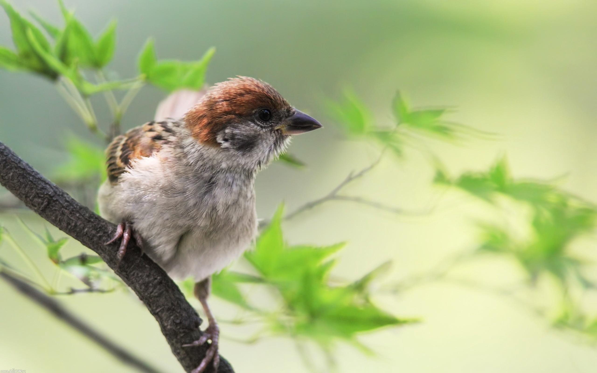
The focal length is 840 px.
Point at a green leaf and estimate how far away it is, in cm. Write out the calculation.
Pixel: (173, 70)
Opposite edges: (138, 64), (204, 74)
Span in pixels = √((204 - 138)² + (74 - 64)²) = 67 px
True span ≈ 1.9 cm
Distance = focal length · true span / span in pixels = 840 · 1.9 / 67 = 23.8 cm
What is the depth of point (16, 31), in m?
0.219
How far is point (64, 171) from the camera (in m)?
0.283
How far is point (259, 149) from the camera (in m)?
0.241
